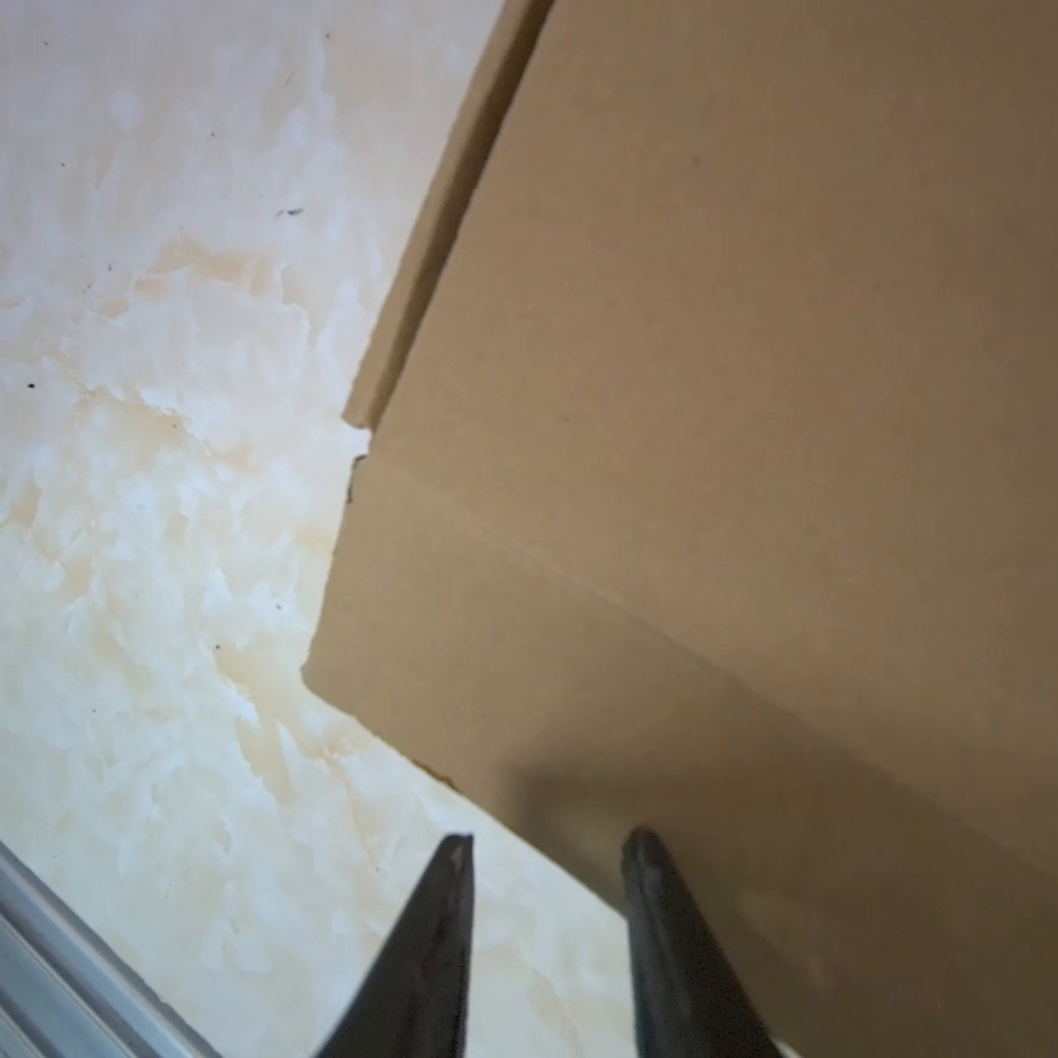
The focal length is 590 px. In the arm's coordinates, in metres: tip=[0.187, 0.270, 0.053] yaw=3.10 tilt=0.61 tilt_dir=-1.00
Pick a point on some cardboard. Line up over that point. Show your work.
Cardboard: at (872, 523)
Spot straight below the gripper: (550, 856)
Error right in the picture ≈ 0.048 m
Error up in the picture ≈ 0.051 m
Picture right, in the arm's axes = (cos(yaw), sin(yaw)) = (cos(3.10), sin(3.10)) = (-0.999, 0.042)
Picture up, in the arm's axes = (-sin(yaw), cos(yaw)) = (-0.042, -0.999)
Move = error right × picture right + error up × picture up = 0.048 × (-0.999, 0.042) + 0.051 × (-0.042, -0.999) = (-0.050, -0.049) m
New position = tip + move = (0.187, 0.270) + (-0.050, -0.049) = (0.137, 0.221) m
Length of the move = √((-0.050)² + (-0.049)²) = 0.070 m
Lined up before moving (within 0.02 m)? 0.070 ≥ 0.02, so no
